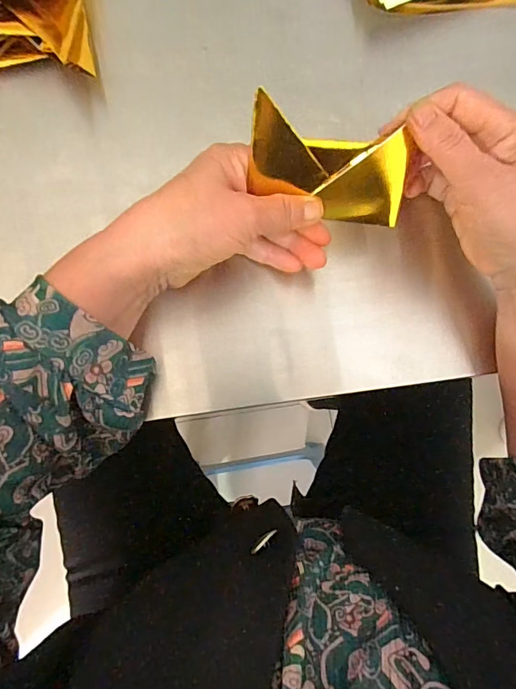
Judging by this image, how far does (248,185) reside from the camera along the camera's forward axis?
279 millimetres

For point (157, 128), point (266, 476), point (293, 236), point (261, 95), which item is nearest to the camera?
point (261, 95)

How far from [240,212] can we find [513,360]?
0.666ft

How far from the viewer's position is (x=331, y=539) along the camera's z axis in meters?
0.325

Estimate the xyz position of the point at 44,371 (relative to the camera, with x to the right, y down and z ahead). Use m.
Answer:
(-0.112, 0.014, 0.235)

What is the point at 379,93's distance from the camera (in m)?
0.341

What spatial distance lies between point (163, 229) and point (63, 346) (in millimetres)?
82

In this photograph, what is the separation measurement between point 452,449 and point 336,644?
0.907 ft

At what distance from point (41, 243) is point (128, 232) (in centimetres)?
10.2

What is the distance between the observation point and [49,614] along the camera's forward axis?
43.0 centimetres

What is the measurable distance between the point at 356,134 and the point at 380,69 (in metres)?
0.064

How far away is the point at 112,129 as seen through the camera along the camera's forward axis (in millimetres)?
330

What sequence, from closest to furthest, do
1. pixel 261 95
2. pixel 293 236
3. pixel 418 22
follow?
1. pixel 261 95
2. pixel 293 236
3. pixel 418 22

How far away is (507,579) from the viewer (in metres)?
0.355

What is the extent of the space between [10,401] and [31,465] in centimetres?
4.4

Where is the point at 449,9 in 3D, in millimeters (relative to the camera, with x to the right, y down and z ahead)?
(158, -276, 370)

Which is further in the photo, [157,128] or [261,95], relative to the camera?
[157,128]

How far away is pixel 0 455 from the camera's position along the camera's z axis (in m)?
0.237

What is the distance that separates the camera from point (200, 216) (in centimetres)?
24.3

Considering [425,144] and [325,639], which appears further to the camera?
[425,144]

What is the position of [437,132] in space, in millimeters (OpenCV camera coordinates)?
(102, -120, 254)

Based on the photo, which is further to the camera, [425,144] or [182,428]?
[182,428]

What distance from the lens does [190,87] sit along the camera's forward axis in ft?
1.095
